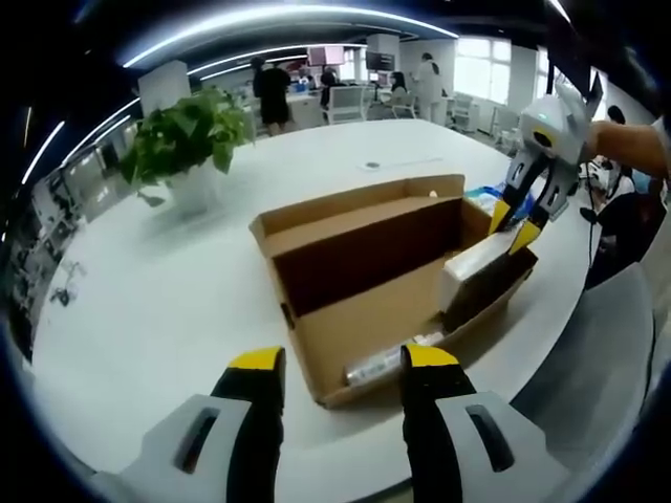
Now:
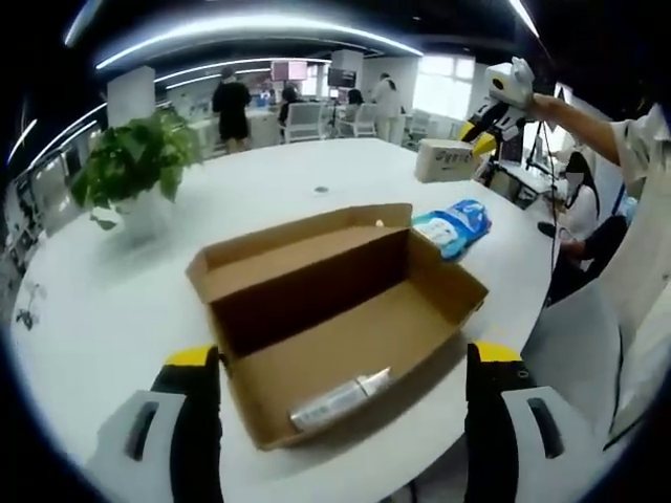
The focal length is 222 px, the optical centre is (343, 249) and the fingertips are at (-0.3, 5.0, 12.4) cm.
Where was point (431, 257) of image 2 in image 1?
[483, 225]
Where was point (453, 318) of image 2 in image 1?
[503, 285]
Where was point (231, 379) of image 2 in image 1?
[292, 330]
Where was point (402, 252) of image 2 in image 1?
[456, 220]
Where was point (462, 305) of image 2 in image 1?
[512, 272]
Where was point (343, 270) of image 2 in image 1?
[401, 233]
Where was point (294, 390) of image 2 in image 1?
[351, 348]
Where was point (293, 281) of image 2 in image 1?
[354, 239]
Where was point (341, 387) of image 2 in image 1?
[399, 344]
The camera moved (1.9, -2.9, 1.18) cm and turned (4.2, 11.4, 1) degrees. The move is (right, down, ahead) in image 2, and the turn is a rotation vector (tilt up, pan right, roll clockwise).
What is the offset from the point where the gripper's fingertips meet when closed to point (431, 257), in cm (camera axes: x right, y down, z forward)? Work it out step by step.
Same point in image 1: (483, 225)
Lens distortion: too large to triangulate
Depth ≈ 29.8 cm
Right of the camera ≈ 12.5 cm
Down from the camera ≈ 1.1 cm
Offset = (right, down, depth) - fingertips = (12.5, 1.1, 29.8) - (-0.3, 5.0, 12.4) = (12.8, -3.9, 17.4) cm
Between the fingers? no
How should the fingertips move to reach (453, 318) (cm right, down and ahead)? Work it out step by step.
Same point in image 1: (503, 285)
Lens distortion: too large to triangulate
Depth ≈ 28.5 cm
Right of the camera ≈ 16.0 cm
Down from the camera ≈ 10.0 cm
Offset = (right, down, depth) - fingertips = (16.0, 10.0, 28.5) - (-0.3, 5.0, 12.4) = (16.3, 5.0, 16.1) cm
Between the fingers? no
